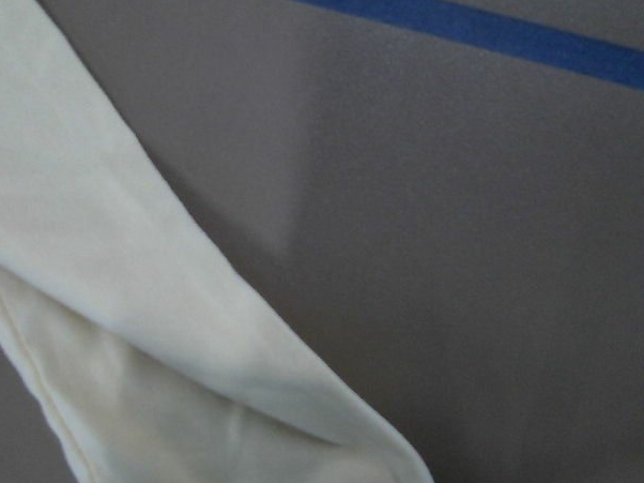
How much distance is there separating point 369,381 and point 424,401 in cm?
1.7

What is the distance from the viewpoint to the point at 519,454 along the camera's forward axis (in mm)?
143

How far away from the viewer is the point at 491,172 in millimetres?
141

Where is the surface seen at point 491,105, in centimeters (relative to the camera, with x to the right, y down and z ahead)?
(4.8, -3.8, 14.0)

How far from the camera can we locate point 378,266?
5.64 inches

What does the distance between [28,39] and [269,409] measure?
0.13m

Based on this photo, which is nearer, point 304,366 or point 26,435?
point 304,366

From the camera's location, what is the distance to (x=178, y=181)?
0.15 meters

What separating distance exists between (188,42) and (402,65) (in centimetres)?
6.2

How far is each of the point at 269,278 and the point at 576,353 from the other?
9.0cm

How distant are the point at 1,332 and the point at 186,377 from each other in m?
0.06

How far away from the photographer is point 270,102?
0.471ft

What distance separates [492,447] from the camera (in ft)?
0.47

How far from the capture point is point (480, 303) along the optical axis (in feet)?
0.47

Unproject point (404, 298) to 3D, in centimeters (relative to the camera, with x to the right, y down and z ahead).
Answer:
(2.4, 1.6, 14.3)

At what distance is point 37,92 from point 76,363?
81 millimetres

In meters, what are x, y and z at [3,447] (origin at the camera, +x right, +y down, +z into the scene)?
(-0.100, 0.064, 0.152)

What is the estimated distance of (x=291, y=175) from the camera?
0.472ft

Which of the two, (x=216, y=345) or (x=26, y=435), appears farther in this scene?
(x=26, y=435)

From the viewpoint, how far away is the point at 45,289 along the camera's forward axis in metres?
0.14
